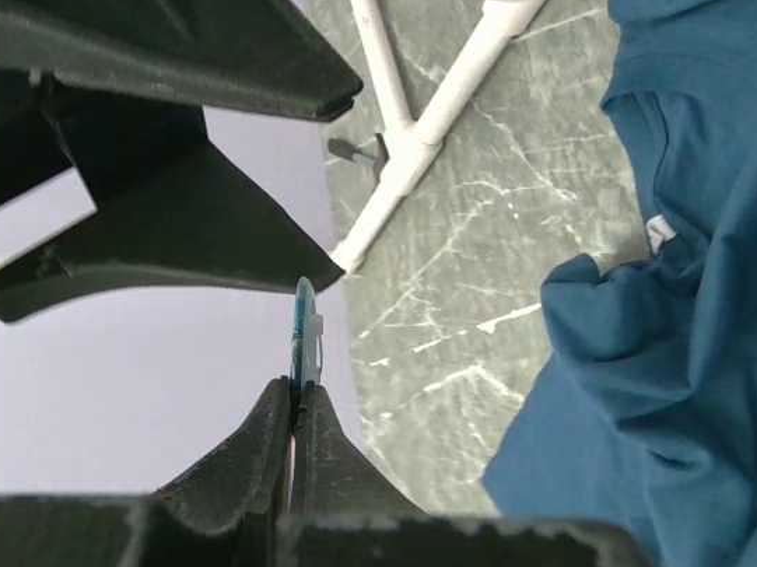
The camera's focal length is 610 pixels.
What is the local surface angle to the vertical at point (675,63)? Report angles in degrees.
76

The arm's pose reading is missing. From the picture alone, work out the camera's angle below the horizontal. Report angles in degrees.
26

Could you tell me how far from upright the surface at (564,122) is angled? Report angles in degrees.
90

